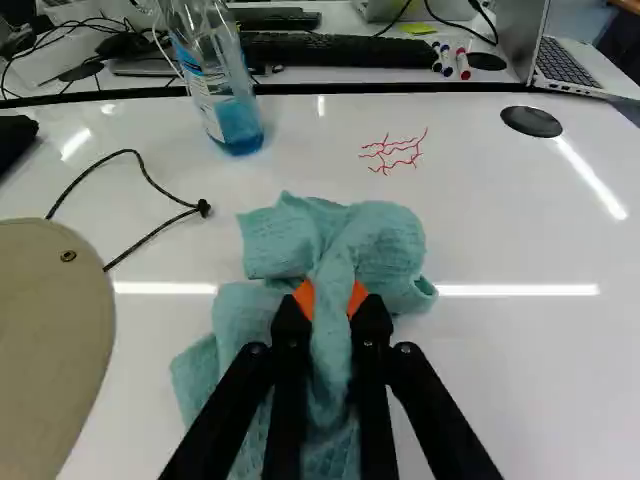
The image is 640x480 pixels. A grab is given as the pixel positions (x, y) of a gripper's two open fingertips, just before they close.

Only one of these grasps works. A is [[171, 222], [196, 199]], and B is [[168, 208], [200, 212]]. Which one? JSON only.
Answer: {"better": "A", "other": "finger_hits_object"}

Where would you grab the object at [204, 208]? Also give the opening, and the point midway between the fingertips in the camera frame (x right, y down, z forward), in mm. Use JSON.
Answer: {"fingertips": [[167, 209], [185, 194]], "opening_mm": 27, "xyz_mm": [-172, -54, 269]}

